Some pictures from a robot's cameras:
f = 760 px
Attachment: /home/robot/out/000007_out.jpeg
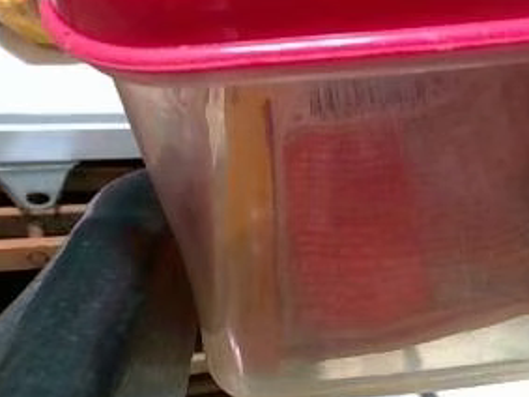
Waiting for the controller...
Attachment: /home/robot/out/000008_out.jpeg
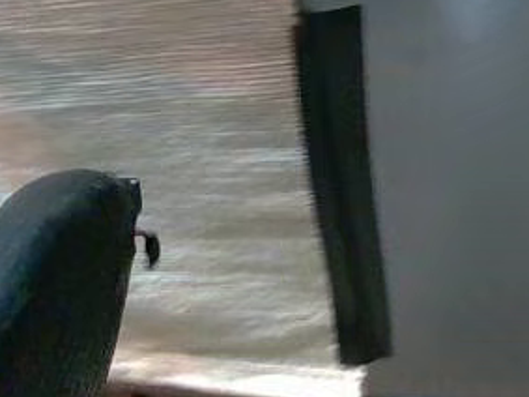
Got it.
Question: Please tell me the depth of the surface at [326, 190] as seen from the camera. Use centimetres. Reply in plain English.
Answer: The surface at [326, 190] sits about 21.6 cm away.

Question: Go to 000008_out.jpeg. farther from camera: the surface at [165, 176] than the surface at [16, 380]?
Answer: Yep.

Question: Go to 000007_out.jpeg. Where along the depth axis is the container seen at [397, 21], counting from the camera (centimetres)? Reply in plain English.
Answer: Its depth is about 5.7 cm.

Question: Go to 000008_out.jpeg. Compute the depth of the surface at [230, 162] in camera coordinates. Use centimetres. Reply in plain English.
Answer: I'd estimate 21.6 cm.

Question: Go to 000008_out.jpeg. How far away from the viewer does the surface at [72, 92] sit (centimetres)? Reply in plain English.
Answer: Close to 21.5 cm.

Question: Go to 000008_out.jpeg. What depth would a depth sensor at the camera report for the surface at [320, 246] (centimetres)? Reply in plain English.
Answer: Around 23.0 cm.

